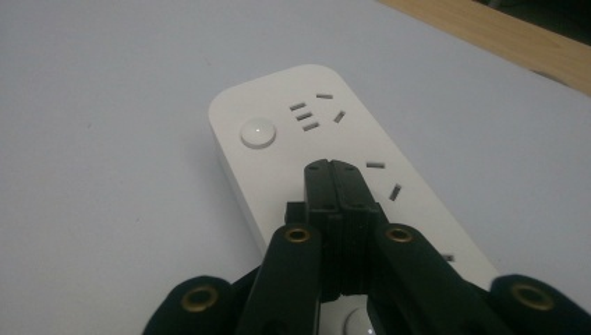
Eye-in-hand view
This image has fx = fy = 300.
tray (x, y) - not visible
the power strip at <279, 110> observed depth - 0.137 metres
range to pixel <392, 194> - 0.121 metres
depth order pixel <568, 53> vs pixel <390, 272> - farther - pixel <568, 53>
